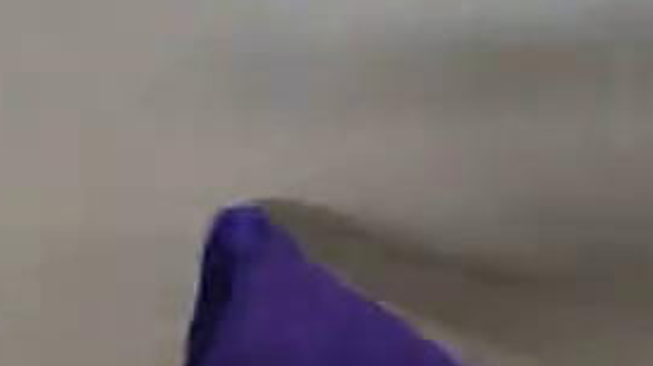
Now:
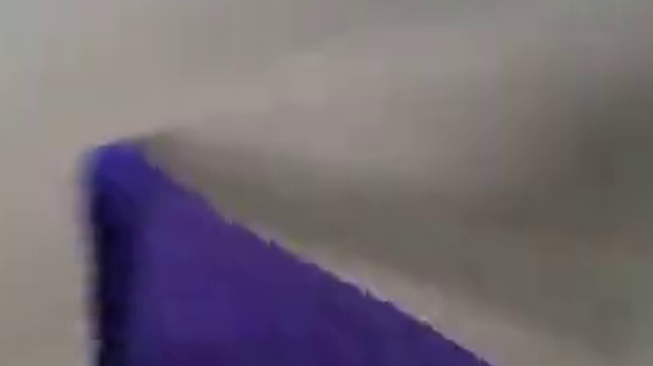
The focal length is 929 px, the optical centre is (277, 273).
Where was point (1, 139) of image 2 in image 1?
out of view
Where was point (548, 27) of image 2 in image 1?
out of view
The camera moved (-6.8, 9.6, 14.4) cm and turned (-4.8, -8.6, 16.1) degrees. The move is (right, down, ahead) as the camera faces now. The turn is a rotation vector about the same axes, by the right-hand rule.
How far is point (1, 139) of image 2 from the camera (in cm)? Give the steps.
Same point in image 1: out of view, so can't triangulate
Depth by eye: about 39.8 cm
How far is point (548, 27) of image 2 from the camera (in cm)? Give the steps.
Same point in image 1: out of view, so can't triangulate
Depth by eye: about 31.1 cm
